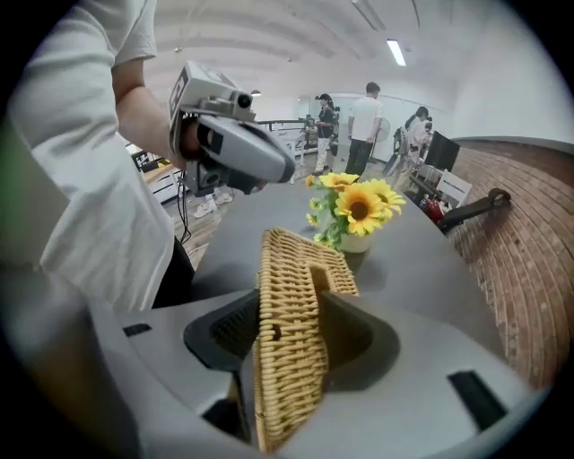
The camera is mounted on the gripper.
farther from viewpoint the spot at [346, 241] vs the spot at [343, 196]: spot at [346, 241]
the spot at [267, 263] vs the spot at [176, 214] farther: spot at [176, 214]
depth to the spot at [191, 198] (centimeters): 213
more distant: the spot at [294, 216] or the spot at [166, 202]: spot at [166, 202]
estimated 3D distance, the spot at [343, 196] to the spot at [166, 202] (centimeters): 317
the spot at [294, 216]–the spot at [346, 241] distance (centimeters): 19
